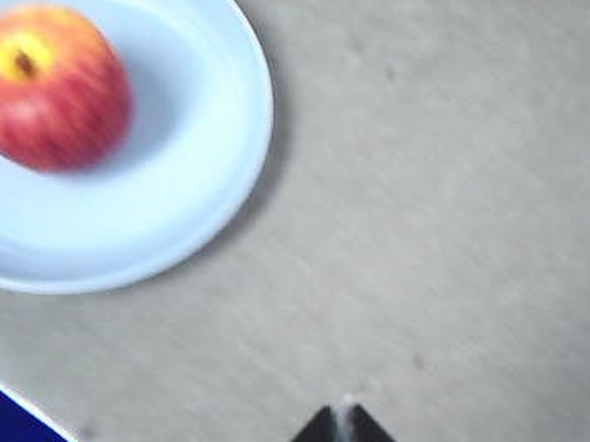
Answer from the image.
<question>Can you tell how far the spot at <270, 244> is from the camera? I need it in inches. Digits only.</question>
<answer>15.4</answer>
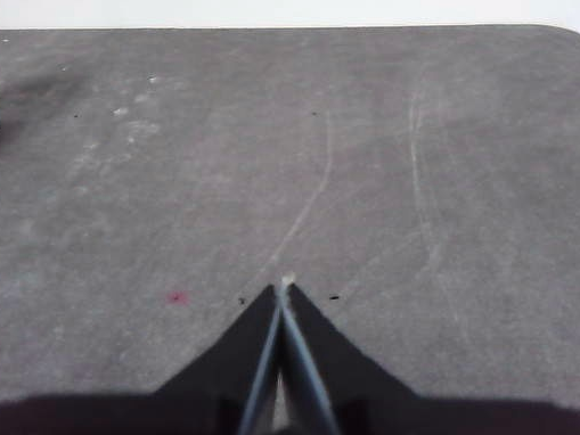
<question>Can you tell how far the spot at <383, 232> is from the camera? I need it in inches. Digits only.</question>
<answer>13.4</answer>
